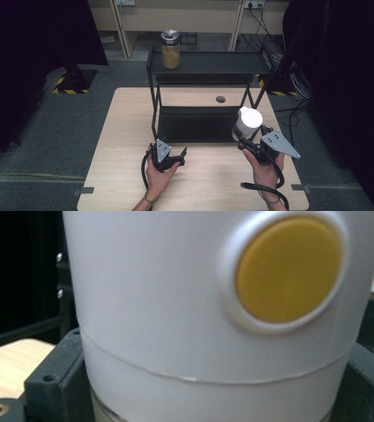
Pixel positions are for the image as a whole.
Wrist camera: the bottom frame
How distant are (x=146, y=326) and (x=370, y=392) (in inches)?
2.09

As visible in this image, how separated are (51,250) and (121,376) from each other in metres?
1.448

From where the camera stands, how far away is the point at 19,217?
1.347 metres

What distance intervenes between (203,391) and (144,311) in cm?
1.7

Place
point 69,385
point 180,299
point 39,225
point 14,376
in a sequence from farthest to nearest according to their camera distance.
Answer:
point 39,225, point 14,376, point 69,385, point 180,299

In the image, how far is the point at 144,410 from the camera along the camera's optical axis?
0.201ft

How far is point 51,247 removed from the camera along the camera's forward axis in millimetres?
1359

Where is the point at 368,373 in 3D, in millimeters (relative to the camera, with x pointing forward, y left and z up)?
(75, -41, -13)

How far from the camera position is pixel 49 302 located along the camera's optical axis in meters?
1.408

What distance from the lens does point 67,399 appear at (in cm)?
7.0

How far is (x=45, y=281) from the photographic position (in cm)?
137.8

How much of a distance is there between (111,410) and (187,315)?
31 mm

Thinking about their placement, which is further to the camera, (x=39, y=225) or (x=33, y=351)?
(x=39, y=225)

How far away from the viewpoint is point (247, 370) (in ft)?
0.179

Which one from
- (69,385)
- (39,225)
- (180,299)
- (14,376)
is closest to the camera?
(180,299)

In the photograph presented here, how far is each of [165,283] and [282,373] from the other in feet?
0.085

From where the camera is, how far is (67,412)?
0.232 feet

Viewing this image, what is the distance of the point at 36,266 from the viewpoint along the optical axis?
1.384 m

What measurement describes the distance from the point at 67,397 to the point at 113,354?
20mm

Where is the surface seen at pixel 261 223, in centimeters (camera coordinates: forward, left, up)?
(4.4, -1.0, 1.3)

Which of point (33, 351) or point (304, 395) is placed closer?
point (304, 395)

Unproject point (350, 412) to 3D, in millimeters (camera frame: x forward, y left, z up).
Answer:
(79, -39, -23)

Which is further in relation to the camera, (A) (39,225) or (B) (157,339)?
(A) (39,225)
